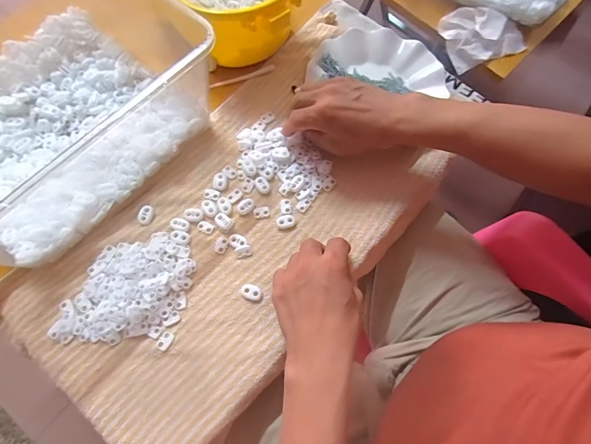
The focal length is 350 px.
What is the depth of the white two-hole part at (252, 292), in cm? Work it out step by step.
Endpoints: (240, 292), (262, 292)
True span ~ 2.3 cm
Apparent span = 262 - 240 = 22 px
Distance from the camera = focal length * true span / apparent span = 350 * 2.3 / 22 = 36.6 cm
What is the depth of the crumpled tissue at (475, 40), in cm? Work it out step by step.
Endpoints: (446, 51), (516, 25)
True span ~ 11.3 cm
Apparent span = sqrt((516 - 446)**2 + (51 - 25)**2) = 75 px
Distance from the camera = focal length * true span / apparent span = 350 * 11.3 / 75 = 52.7 cm
